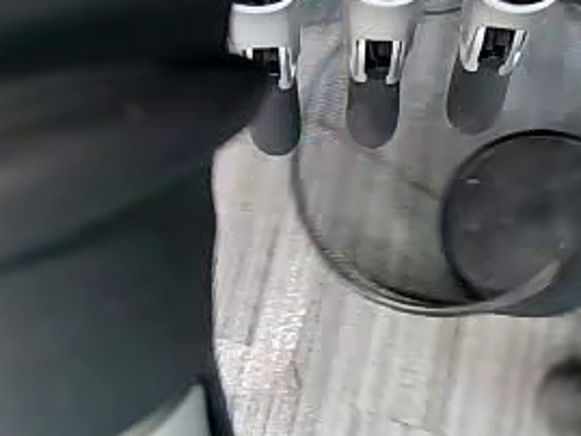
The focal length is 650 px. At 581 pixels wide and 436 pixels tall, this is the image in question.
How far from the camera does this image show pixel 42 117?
1.97 inches

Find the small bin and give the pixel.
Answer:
(530, 210)

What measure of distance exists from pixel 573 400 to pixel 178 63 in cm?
56.8

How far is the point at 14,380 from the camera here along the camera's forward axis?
0.060m

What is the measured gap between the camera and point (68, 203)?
0.175 ft

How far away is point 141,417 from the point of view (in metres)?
0.066

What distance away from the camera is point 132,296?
0.062 meters

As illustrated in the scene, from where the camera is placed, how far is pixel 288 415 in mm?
678

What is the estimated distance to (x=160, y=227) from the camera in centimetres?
6.3

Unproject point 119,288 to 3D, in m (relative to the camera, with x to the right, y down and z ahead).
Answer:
(-0.015, 0.006, 0.061)

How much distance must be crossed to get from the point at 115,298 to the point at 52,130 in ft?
0.058

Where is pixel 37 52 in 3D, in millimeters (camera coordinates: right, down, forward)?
(-18, -12, 48)

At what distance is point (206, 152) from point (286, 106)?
0.095 meters

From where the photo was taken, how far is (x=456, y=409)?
58.8cm
